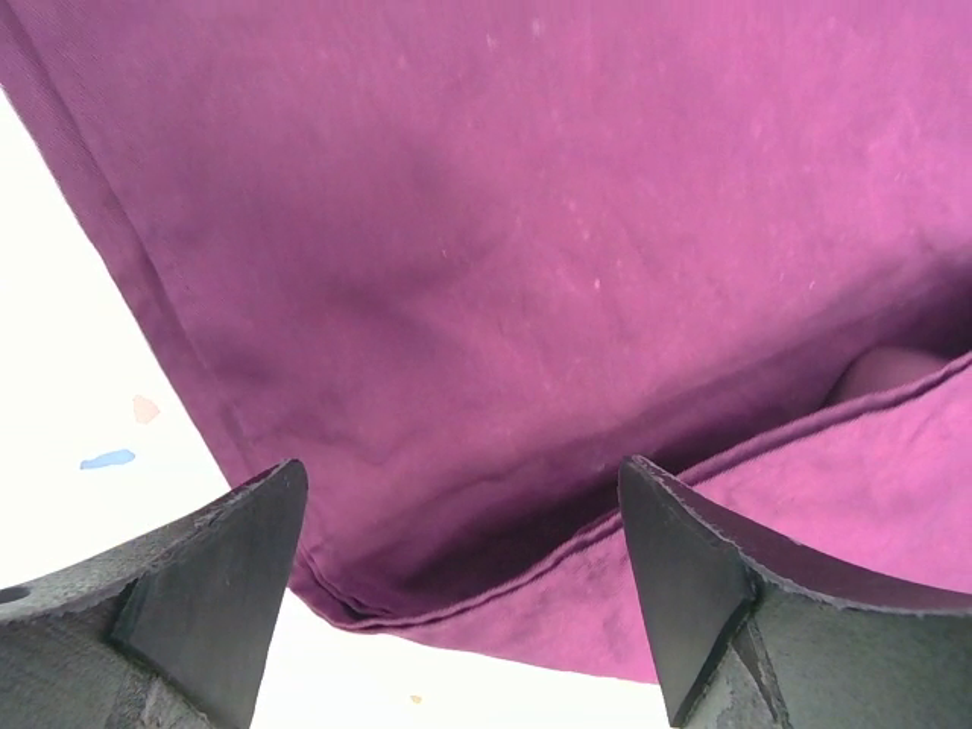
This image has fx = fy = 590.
1. Along the approach direction, how far is the purple cloth at (453,254) past the fingertips in cm? Leave out the unit.
6.7
